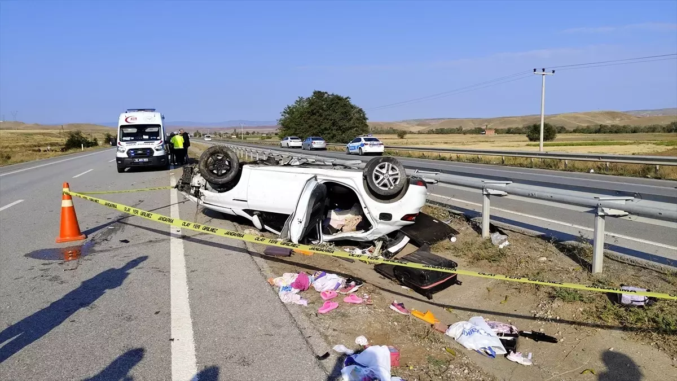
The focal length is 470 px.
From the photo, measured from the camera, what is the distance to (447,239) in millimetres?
6832

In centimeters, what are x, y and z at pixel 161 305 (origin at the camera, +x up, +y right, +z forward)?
(-109, -168, 450)

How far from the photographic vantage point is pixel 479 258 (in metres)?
6.06

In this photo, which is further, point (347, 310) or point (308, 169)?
point (308, 169)

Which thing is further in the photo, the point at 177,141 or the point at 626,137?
the point at 626,137

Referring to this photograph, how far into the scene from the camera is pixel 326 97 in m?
65.9

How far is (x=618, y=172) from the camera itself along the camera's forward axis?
18828 mm

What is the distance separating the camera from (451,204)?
30.8ft

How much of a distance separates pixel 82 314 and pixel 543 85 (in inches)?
1387

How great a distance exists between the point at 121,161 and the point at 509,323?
707 inches

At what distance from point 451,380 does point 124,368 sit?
229 cm

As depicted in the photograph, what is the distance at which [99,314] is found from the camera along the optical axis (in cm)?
432

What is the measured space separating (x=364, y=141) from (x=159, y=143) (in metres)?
18.4

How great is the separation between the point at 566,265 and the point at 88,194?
10.8 metres

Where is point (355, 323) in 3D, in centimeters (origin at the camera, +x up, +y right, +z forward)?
(-116, 15, 416)

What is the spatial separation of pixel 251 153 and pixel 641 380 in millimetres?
18574

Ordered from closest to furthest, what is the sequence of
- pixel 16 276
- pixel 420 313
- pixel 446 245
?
1. pixel 420 313
2. pixel 16 276
3. pixel 446 245

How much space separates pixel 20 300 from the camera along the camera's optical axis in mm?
4703

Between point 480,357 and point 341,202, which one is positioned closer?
point 480,357

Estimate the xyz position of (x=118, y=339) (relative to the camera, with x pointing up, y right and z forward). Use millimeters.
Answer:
(-1194, -1767, 3805)

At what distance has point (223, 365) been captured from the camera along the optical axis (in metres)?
3.36

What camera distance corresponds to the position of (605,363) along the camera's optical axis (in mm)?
3730

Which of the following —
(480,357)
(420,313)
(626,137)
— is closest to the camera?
(480,357)
